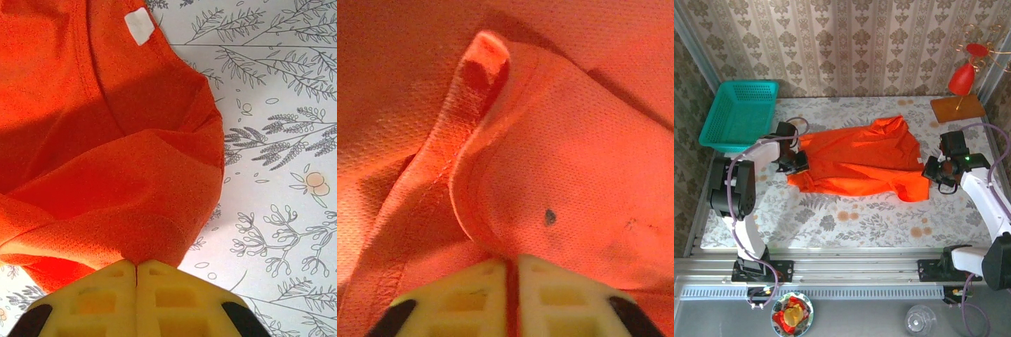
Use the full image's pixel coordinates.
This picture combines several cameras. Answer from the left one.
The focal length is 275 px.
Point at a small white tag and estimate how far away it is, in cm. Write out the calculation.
Location: (139, 25)
Opposite edges: (129, 32), (151, 21)
Apparent size = sqrt((151 - 129)^2 + (32 - 21)^2) = 25 px
Physical size: about 1.8 cm
Distance from the camera = focal length * physical size / apparent size = 275 * 1.8 / 25 = 19.8 cm
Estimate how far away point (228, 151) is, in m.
0.20
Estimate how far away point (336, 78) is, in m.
0.18
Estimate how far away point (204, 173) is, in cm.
16.3
